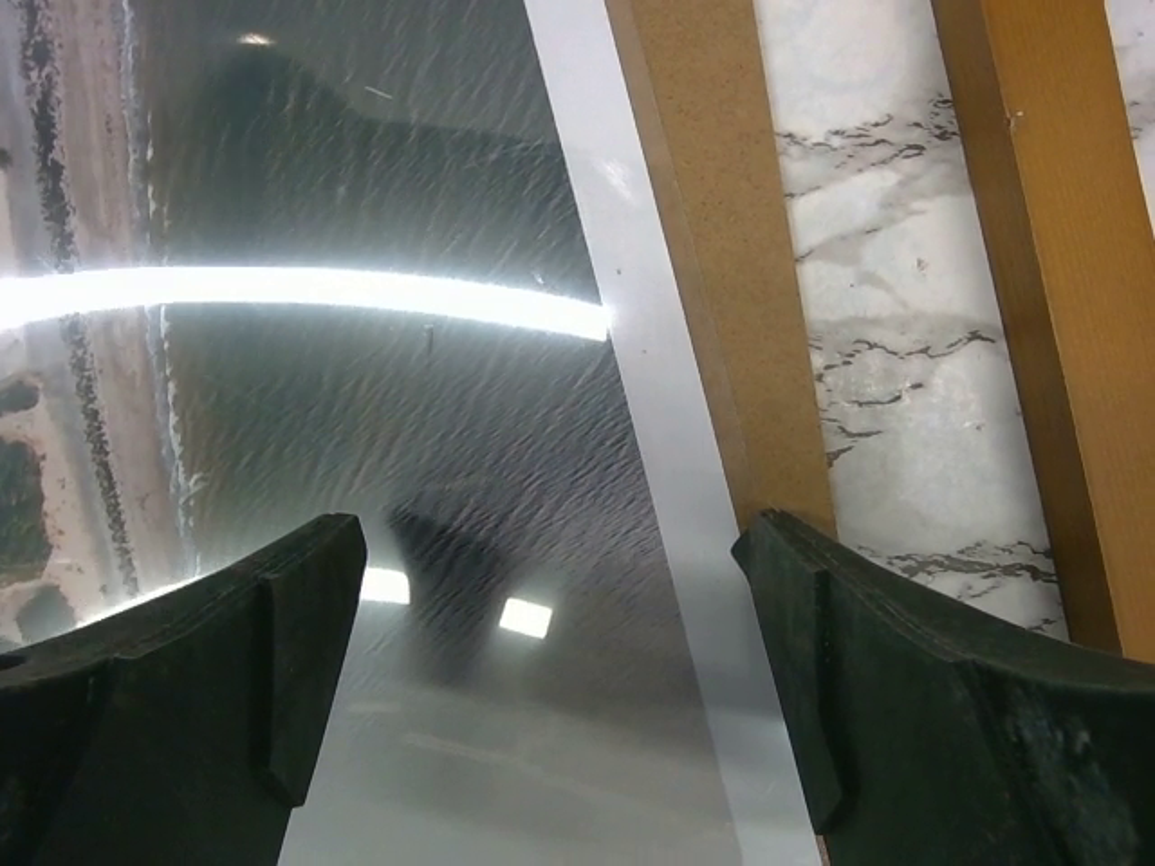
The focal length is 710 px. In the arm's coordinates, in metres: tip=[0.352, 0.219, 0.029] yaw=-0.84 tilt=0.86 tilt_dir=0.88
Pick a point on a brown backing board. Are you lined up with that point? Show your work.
Brown backing board: pixel (692, 53)
Going straight down, the gripper lands at: (563, 523)
Error right in the picture ~ 0.030 m
Error up in the picture ~ 0.101 m
Picture right, in the arm's axes = (cos(yaw), sin(yaw)) = (cos(-0.84), sin(-0.84)) = (0.667, -0.745)
Picture up, in the arm's axes = (-sin(yaw), cos(yaw)) = (0.745, 0.667)
Move = error right * picture right + error up * picture up = 0.030 * (0.667, -0.745) + 0.101 * (0.745, 0.667) = (0.095, 0.045) m
New position = tip + move = (0.352, 0.219) + (0.095, 0.045) = (0.447, 0.264) m
Length of the move = sqrt(0.095**2 + 0.045**2) = 0.105 m
Lined up (within 0.02 m)? 0.105 >= 0.02, so no
